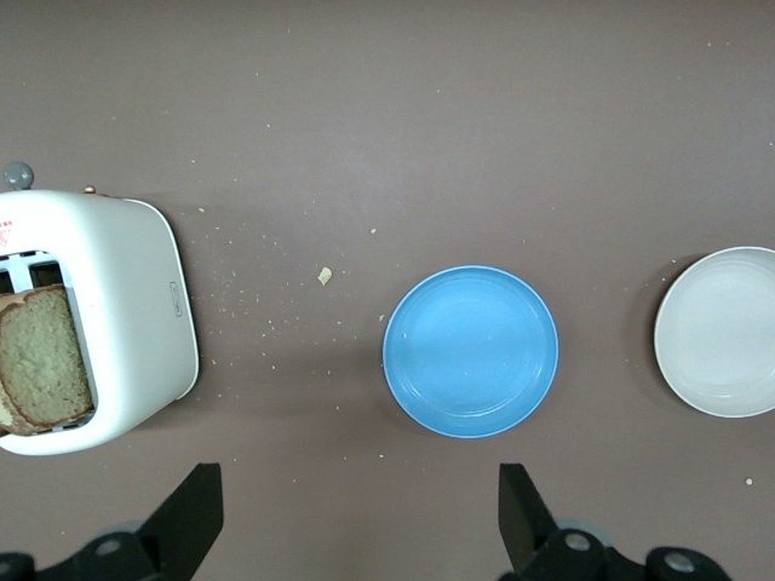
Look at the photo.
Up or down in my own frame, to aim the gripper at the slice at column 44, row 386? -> Down.
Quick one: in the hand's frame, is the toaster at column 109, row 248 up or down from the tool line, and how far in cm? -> Up by 8.2 cm.
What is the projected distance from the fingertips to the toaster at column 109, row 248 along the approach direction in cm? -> 24.2 cm.
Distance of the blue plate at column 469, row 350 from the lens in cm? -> 54.8 cm.
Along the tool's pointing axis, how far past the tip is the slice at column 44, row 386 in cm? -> 21.9 cm.
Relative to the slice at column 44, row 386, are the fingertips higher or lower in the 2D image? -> Lower.
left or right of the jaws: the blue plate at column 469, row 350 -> Right.
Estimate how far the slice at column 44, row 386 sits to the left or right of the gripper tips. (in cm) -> Left by 27.8 cm.
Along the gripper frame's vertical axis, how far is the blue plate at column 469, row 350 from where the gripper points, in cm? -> Down by 3.5 cm.
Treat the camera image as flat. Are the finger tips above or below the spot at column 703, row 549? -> Above.
